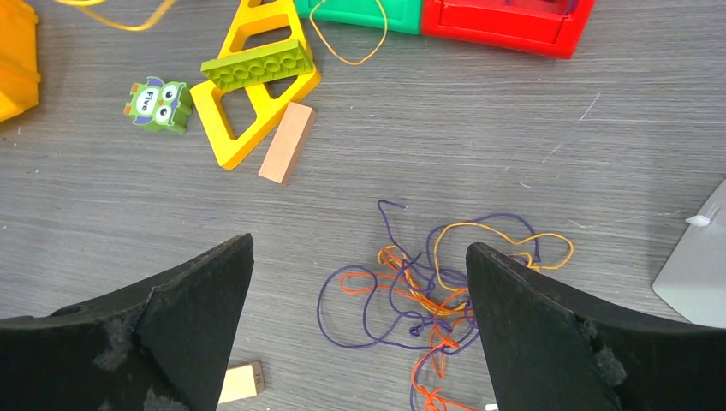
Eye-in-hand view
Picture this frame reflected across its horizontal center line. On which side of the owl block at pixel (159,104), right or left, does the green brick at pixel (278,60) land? Right.
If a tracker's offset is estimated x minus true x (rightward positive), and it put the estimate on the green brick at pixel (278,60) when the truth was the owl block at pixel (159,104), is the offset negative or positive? Positive.
